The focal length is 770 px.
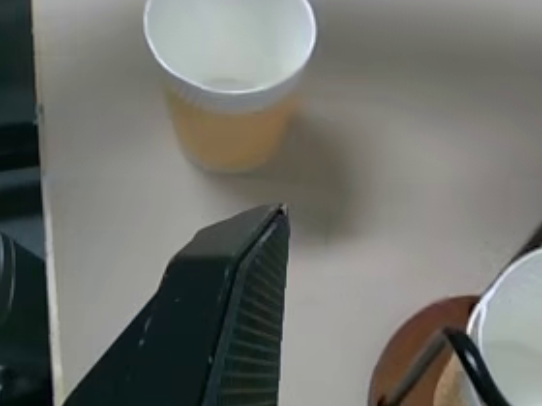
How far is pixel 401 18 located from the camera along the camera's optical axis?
17.50 inches

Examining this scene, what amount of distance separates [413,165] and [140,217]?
14.2 centimetres

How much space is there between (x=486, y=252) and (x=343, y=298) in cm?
7.8

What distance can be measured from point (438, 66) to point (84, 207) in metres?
0.207

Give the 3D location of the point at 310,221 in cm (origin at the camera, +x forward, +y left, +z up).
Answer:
(38.6, -2.1, -0.9)

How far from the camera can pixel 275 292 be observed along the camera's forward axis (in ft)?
0.309

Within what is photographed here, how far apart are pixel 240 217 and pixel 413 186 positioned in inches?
12.12

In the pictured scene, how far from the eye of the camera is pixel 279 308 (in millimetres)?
97

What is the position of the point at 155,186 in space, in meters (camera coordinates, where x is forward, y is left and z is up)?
(0.395, 0.056, 0.009)

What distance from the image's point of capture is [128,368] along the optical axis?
0.229ft

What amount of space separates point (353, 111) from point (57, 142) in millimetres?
154

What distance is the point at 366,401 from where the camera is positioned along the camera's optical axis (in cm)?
34.6

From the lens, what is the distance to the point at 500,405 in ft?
0.762

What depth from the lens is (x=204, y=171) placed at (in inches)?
15.73

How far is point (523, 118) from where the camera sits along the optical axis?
1.369 ft

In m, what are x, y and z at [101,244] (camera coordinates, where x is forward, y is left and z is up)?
(0.382, 0.079, -0.019)

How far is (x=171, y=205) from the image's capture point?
39.1 cm

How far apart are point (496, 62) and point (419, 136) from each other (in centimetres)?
7.4
